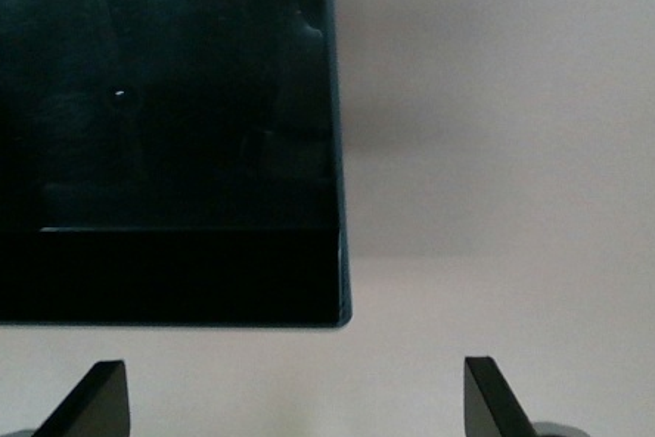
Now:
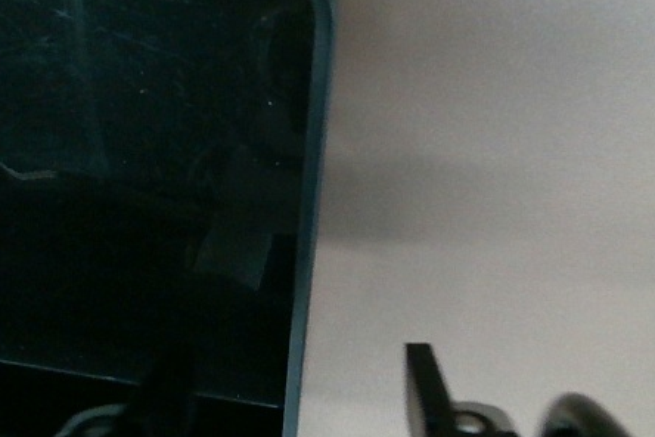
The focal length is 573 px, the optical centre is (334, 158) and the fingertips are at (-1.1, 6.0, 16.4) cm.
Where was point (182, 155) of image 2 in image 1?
[249, 55]
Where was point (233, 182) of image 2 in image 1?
[282, 65]
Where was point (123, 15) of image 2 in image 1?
out of view
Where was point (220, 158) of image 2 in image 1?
[272, 53]
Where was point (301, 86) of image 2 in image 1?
out of view
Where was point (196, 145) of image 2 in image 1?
[257, 47]
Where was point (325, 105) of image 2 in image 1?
out of view
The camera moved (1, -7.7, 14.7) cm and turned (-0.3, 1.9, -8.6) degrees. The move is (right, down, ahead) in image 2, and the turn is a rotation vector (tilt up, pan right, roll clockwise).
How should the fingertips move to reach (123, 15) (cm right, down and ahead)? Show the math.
Same point in image 1: out of view, so can't triangulate
Depth ≈ 18.6 cm
Right of the camera = (x - centre x) * depth / focal length = (123 - 334) * 18.6 / 573 = -6.8 cm
Down from the camera = (y - centre y) * depth / focal length = (15 - 158) * 18.6 / 573 = -4.6 cm
From the fingertips = (right, down, depth) - fingertips = (-6.8, -4.6, 18.6) - (-1.1, 6.0, 16.4) = (-5.7, -10.6, 2.2) cm
Is that point where the fingertips would close? no
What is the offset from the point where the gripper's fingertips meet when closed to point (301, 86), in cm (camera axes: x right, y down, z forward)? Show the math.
Same point in image 1: out of view, so can't triangulate
Depth ≈ 19.3 cm
Right of the camera = (x - centre x) * depth / focal length = (301 - 334) * 19.3 / 573 = -1.1 cm
Down from the camera = (y - centre y) * depth / focal length = (86 - 158) * 19.3 / 573 = -2.4 cm
From the fingertips = (right, down, depth) - fingertips = (-1.1, -2.4, 19.3) - (-1.1, 6.0, 16.4) = (0.0, -8.4, 2.9) cm
Is that point where the fingertips would close? no
